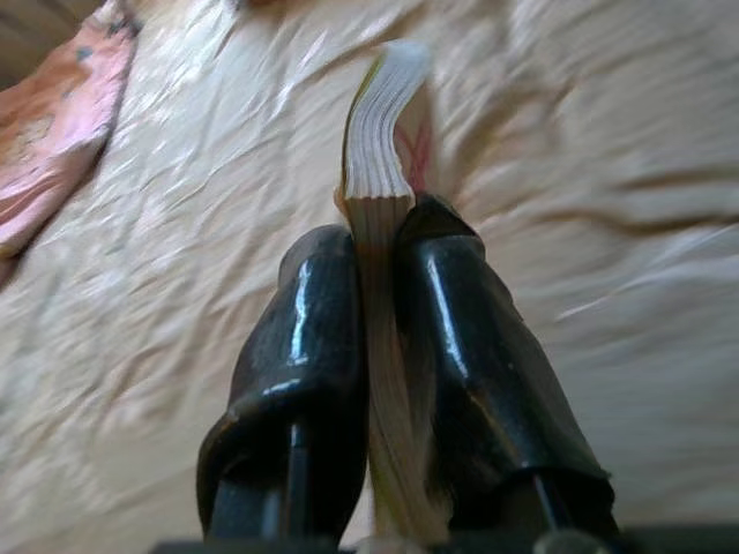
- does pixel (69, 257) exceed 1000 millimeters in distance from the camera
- nope
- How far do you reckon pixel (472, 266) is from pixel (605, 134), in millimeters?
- ~346 millimeters
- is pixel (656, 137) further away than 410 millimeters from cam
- nope
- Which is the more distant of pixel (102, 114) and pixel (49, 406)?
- pixel (102, 114)
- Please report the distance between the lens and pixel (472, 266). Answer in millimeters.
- ~67 millimeters
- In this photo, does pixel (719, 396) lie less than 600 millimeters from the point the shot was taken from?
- yep
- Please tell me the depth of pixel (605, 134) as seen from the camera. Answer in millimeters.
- ~350 millimeters
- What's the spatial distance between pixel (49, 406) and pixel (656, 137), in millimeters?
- ~692 millimeters
